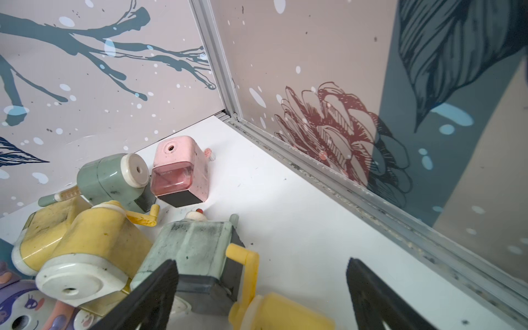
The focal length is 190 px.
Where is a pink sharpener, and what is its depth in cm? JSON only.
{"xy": [182, 171], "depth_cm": 24.4}
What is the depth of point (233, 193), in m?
0.281
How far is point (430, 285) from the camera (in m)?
0.155
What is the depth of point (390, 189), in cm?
25.7
